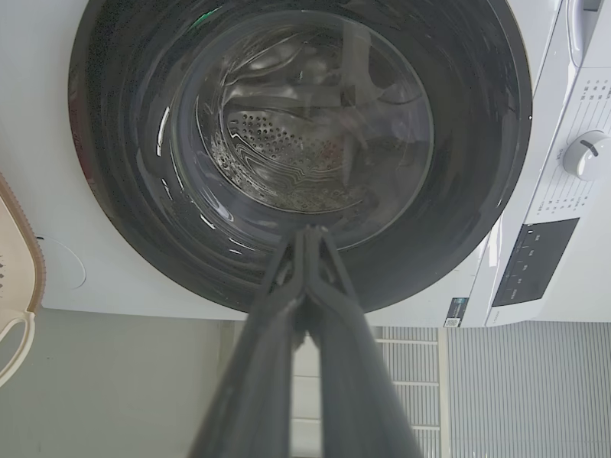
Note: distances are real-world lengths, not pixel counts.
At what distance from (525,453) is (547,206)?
1733 mm

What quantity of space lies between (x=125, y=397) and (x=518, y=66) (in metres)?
1.11

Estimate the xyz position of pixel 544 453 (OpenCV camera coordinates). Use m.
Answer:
(1.075, 1.010, 1.663)

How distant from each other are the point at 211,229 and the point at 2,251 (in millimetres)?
260

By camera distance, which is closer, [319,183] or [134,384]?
[319,183]

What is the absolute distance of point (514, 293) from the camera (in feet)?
1.85

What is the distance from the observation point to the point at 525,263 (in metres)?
0.53

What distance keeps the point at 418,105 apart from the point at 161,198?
327 mm

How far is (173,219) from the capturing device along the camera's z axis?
0.48m

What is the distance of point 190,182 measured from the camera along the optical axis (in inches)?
19.38

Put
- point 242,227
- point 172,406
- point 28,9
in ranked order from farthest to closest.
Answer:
point 172,406, point 242,227, point 28,9

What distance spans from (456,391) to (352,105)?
5.785 feet

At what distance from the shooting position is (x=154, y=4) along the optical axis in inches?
13.47

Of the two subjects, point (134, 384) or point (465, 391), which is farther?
point (465, 391)

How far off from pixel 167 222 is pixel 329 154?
0.23 meters

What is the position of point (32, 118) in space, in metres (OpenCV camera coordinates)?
(-0.329, -0.133, 0.446)

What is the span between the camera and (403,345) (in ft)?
6.29

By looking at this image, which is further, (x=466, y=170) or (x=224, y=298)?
(x=224, y=298)

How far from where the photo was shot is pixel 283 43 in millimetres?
414

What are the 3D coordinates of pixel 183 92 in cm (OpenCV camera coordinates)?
(-14.3, -16.0, 43.8)

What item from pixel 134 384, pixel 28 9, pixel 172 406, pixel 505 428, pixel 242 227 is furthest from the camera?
pixel 505 428

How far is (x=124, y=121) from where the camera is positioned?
16.34 inches

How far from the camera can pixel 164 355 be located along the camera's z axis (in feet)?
3.98
